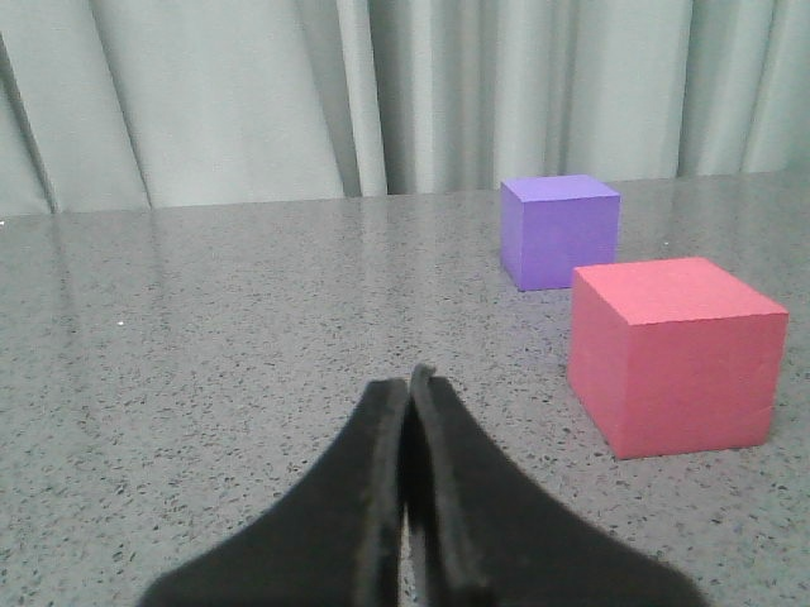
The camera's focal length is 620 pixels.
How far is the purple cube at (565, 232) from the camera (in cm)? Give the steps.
True size ≈ 7.6 cm
Edge pixels: (501, 232), (616, 232)
Size in pixels = 616 − 501 = 115 px
Depth = focal length × true size ÷ size in pixels = 620 × 7.6 ÷ 115 = 41.0 cm
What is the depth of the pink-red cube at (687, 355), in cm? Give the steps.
True size ≈ 8.4 cm
Edge pixels: (570, 365), (782, 348)
Size in pixels = √((782 − 570)² + (365 − 348)²) = 213 px
Depth = focal length × true size ÷ size in pixels = 620 × 8.4 ÷ 213 = 24.5 cm
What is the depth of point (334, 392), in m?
0.296
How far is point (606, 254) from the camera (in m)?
0.392
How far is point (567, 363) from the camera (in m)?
0.293
